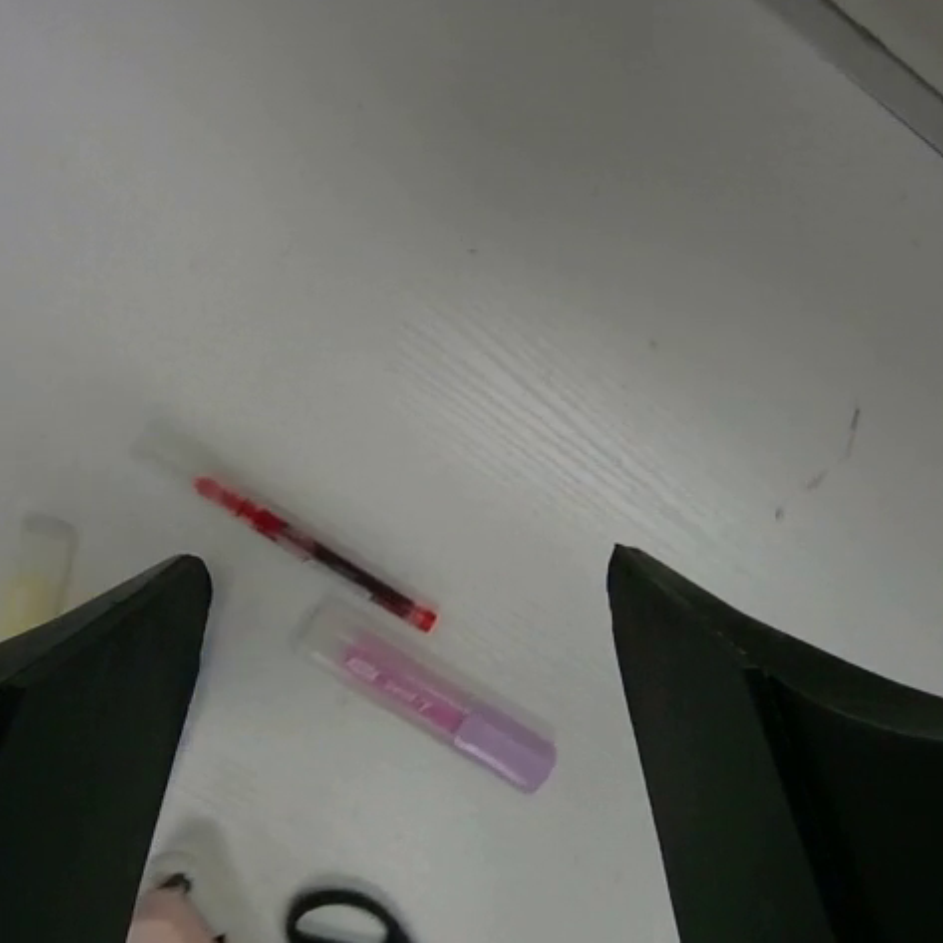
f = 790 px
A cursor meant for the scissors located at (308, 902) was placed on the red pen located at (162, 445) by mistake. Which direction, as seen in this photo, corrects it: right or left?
right
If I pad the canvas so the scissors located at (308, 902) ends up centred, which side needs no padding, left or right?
right
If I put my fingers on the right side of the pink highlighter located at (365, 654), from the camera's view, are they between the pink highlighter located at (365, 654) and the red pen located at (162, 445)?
no
